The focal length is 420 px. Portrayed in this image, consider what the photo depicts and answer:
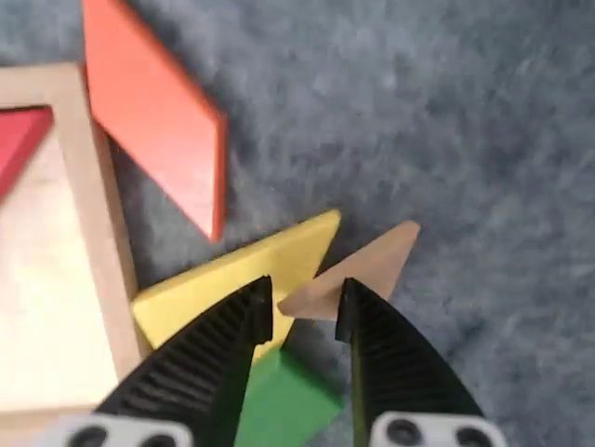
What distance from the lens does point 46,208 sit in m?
0.127

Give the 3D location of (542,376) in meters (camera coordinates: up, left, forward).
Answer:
(-0.055, -0.088, 0.149)

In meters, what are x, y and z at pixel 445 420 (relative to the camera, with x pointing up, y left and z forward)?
(-0.035, -0.027, 0.075)

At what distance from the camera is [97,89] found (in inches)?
4.43

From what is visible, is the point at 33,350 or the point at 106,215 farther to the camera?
the point at 33,350

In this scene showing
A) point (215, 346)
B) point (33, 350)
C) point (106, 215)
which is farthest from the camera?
point (33, 350)

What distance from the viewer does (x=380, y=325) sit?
0.103 meters

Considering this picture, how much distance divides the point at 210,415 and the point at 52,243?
8.4 centimetres

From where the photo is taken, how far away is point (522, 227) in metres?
0.131

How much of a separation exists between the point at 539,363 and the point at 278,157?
115 millimetres

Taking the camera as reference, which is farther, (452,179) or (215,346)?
(452,179)

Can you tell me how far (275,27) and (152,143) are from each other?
46mm

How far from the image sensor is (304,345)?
14.9 centimetres

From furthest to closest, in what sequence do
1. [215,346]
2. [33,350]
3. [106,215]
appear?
[33,350], [106,215], [215,346]

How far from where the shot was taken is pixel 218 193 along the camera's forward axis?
0.402 feet

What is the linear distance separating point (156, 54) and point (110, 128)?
25 millimetres

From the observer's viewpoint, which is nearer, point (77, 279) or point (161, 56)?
point (161, 56)

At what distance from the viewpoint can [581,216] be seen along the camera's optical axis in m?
0.131

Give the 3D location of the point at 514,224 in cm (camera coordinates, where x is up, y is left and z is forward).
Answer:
(-0.2, -6.8, 13.1)

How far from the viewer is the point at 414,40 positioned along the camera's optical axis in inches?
4.49

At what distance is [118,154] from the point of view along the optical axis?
12.4 cm

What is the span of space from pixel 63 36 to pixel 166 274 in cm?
7.3

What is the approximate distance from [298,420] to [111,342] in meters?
0.069
